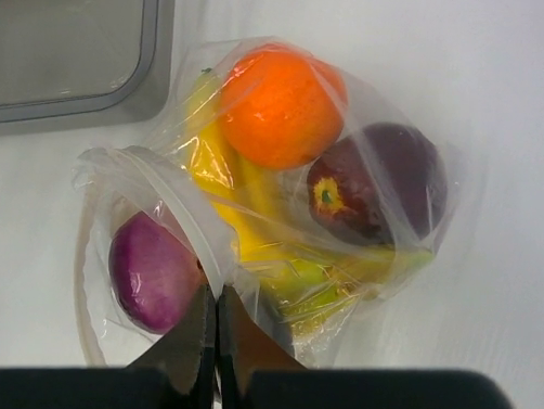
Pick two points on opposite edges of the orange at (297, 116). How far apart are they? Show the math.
Actual size ≈ 7.2 cm
Endpoints: (225, 80), (337, 136)
Size in the image = √((337 − 225)² + (136 − 80)²) = 125 px
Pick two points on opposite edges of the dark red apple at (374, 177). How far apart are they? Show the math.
Actual size ≈ 6.8 cm
Endpoints: (365, 127), (387, 245)
Size in the image = √((387 − 365)² + (245 − 127)²) = 120 px
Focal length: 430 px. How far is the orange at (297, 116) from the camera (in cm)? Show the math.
Distance = focal length × actual size ÷ size in the image = 430 × 7.2 ÷ 125 = 24.8 cm
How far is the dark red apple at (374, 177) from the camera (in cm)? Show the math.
Distance = focal length × actual size ÷ size in the image = 430 × 6.8 ÷ 120 = 24.4 cm
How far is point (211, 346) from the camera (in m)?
0.092
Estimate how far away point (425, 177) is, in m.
0.235
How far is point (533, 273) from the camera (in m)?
0.275
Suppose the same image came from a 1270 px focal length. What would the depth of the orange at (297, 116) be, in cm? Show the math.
Distance = focal length × actual size ÷ size in the image = 1270 × 7.2 ÷ 125 = 73.2 cm
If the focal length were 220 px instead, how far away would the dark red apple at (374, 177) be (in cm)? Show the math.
Distance = focal length × actual size ÷ size in the image = 220 × 6.8 ÷ 120 = 12.5 cm
